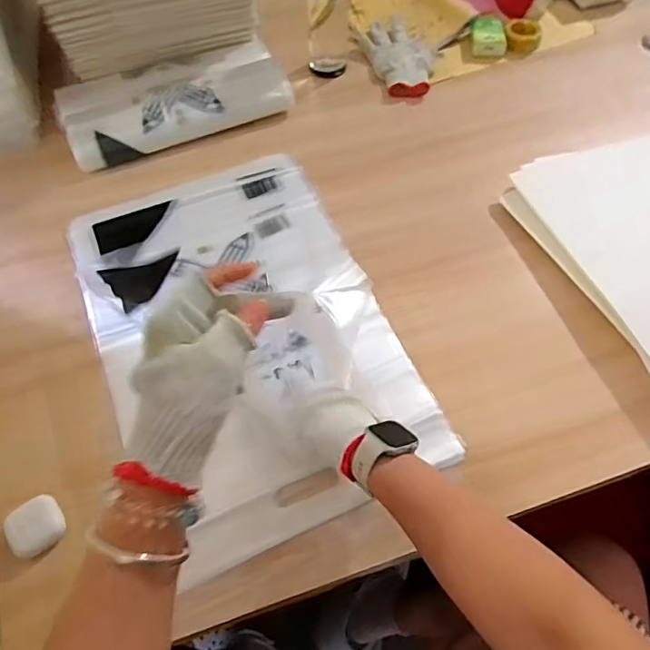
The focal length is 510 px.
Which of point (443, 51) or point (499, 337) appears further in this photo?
point (443, 51)

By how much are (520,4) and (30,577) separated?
1.168 meters

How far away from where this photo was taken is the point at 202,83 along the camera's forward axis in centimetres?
79.9

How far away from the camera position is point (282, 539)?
1.744ft

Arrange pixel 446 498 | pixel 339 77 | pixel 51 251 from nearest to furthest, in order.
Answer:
pixel 446 498, pixel 51 251, pixel 339 77

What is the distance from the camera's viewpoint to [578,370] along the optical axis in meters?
0.584

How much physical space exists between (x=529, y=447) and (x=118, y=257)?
0.551 metres

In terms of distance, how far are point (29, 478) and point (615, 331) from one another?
66.9 cm

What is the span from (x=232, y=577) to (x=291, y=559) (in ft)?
0.191

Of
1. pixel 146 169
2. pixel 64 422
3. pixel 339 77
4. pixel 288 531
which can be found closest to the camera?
pixel 288 531

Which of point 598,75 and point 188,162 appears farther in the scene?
point 598,75

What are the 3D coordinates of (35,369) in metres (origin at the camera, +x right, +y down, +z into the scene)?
(-0.338, 0.053, 0.598)

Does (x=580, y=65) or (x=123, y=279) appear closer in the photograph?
(x=123, y=279)

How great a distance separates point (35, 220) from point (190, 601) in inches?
21.38

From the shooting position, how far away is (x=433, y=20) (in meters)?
0.949

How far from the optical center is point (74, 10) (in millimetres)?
745

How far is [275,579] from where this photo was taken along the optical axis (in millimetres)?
477

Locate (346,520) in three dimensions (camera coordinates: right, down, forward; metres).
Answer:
(0.021, 0.190, 0.497)

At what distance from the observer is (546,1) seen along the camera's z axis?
985 millimetres

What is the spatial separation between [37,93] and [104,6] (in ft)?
0.668

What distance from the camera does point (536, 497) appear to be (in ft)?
1.685

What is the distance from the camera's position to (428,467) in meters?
0.407

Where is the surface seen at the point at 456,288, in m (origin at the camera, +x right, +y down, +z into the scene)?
(0.183, -0.051, 0.714)
